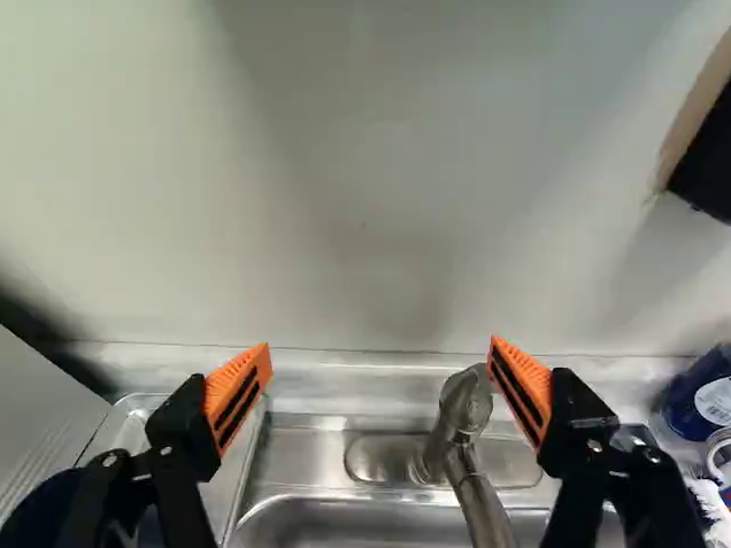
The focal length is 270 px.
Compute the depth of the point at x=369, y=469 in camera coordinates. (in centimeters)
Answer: 35.6 centimeters
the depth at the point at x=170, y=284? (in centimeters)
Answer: 32.7 centimeters
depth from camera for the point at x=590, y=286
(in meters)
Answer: 0.287 meters
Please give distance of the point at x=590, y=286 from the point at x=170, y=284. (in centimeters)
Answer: 47.1 centimeters
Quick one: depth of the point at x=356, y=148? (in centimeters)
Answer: 21.4 centimeters
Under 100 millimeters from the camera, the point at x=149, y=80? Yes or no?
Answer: no
